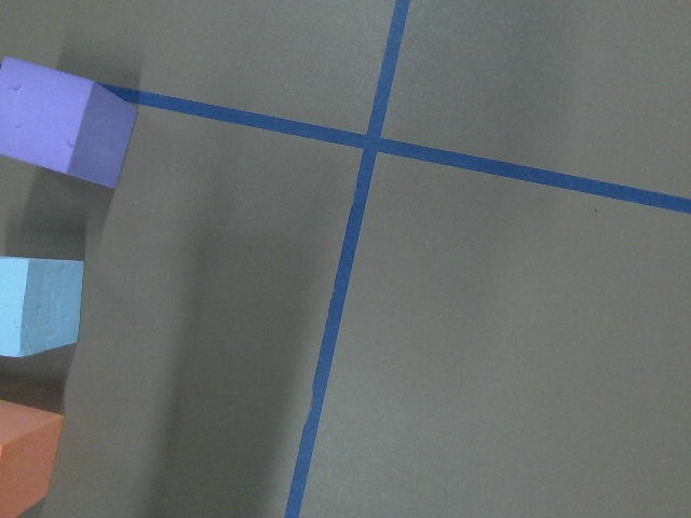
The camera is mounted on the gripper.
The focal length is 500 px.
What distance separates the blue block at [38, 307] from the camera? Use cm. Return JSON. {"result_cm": 32.2}
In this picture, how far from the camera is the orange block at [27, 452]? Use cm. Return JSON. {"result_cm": 32.8}
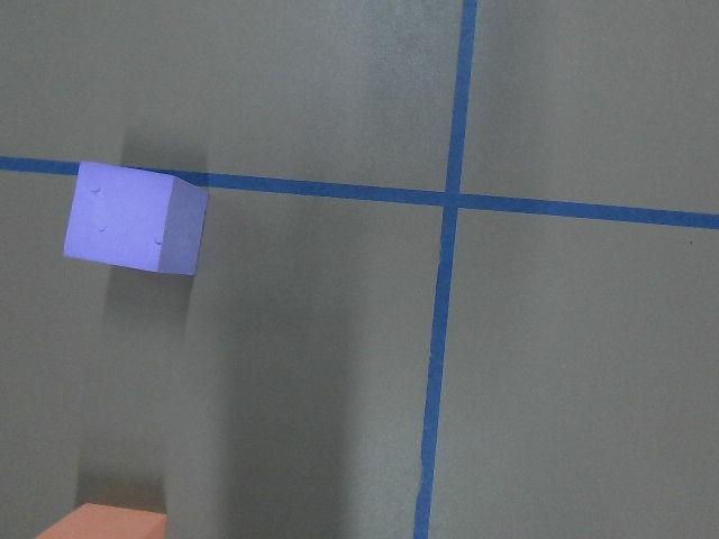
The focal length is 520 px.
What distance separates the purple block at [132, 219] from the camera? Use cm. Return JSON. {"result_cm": 31.8}
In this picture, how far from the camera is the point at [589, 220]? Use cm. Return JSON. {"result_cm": 36.2}
